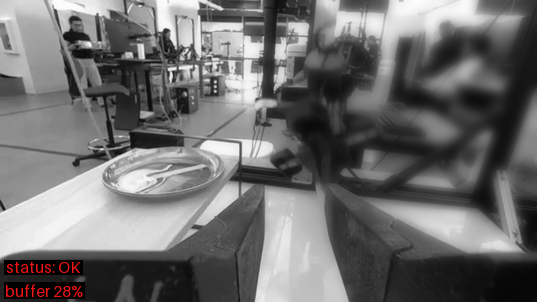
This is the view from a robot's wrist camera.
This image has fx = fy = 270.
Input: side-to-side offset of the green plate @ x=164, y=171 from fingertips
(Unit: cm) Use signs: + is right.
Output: -16.0
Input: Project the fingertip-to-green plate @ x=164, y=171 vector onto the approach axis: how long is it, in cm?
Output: 25.1
